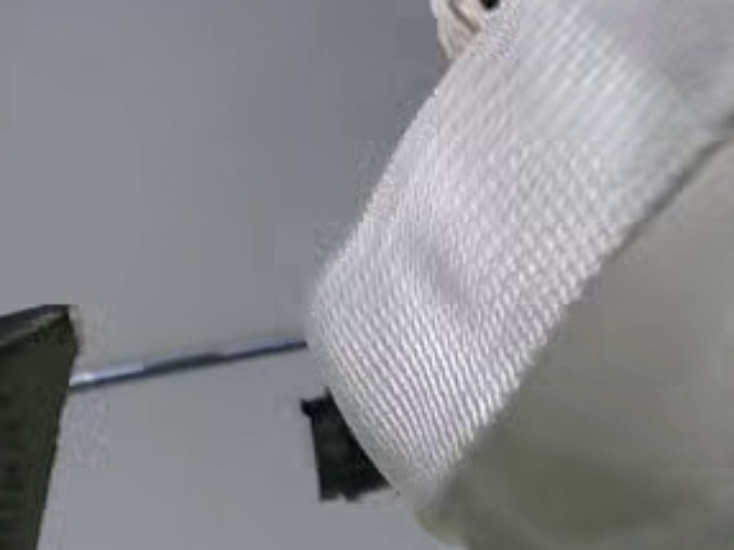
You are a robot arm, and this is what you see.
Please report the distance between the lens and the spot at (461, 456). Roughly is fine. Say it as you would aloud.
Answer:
Nine centimetres
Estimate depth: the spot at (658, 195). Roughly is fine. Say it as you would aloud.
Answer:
Eight centimetres
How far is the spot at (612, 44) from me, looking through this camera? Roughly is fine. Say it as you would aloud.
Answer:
Eight centimetres
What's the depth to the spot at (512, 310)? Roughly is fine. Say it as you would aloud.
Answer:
Nine centimetres
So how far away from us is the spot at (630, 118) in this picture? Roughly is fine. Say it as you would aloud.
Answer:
Eight centimetres
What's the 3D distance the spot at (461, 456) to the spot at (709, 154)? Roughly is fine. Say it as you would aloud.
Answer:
Four centimetres
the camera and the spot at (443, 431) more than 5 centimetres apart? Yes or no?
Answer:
Yes
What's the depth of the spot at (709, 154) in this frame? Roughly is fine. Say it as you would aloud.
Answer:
Eight centimetres
